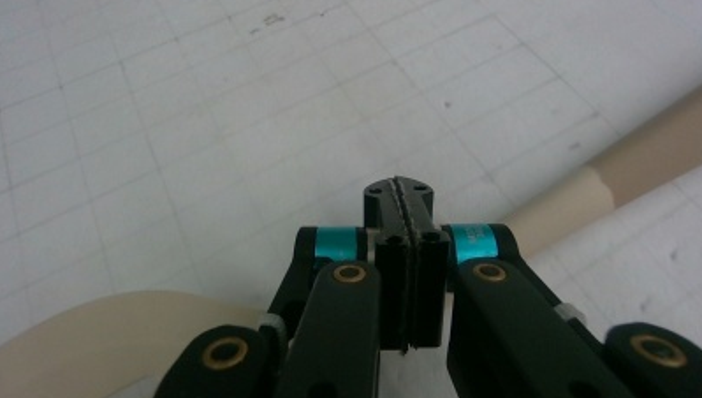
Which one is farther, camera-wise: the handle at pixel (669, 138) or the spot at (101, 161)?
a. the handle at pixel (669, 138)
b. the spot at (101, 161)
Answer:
b
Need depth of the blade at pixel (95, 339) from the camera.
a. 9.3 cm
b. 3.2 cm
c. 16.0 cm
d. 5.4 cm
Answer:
a
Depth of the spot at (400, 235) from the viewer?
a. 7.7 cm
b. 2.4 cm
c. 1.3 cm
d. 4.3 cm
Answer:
a
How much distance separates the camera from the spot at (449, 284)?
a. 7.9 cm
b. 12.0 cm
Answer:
a
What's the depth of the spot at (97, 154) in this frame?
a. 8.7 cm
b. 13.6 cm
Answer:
b
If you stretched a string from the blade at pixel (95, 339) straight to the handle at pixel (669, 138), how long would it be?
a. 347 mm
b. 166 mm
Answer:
b
